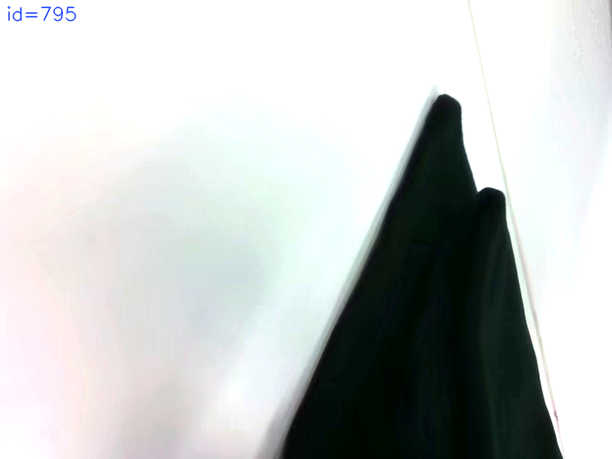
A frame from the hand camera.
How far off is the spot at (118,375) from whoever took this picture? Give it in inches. 5.0 inches
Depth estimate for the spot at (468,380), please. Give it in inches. 8.5 inches
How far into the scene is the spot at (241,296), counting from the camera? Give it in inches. 6.3 inches
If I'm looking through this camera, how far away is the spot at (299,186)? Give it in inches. 7.2 inches
